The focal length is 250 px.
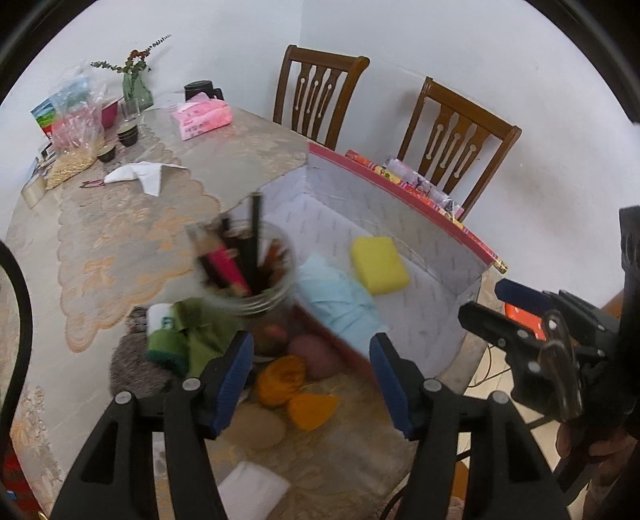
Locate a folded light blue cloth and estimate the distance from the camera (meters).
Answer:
(340, 304), 0.233 meters

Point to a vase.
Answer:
[136, 86]

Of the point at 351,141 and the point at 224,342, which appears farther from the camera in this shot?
the point at 351,141

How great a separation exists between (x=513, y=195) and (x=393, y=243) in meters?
0.847

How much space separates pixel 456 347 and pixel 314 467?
0.174 metres

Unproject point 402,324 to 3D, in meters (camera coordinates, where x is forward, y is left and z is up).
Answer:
(0.255, -0.104, -0.057)

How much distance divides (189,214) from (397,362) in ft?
1.122

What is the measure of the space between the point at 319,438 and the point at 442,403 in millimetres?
170

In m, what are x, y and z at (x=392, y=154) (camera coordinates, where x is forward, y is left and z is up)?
(1.042, -0.403, 0.577)

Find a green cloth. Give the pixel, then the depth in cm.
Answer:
[188,340], 18.5 cm

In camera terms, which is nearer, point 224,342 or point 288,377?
point 288,377

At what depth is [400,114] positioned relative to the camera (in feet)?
2.899

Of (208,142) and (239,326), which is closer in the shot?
(239,326)

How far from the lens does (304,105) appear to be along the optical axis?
0.909 metres

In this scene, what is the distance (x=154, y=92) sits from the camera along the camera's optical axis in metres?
0.701

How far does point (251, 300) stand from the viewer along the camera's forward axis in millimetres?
121

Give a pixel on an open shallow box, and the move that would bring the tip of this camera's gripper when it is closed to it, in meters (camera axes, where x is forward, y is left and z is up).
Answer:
(436,244), offset (0.130, -0.151, 0.068)

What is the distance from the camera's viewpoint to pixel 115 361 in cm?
16.3

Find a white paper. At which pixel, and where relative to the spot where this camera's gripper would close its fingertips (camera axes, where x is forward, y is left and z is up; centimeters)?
(140, 174), offset (19.4, 29.0, 20.5)

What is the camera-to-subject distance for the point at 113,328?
216 mm

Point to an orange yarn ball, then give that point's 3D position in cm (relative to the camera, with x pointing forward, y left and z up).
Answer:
[282, 378], at (18.1, 2.1, -8.3)

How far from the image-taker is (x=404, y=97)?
0.817 m

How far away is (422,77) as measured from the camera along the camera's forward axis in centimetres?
69.6
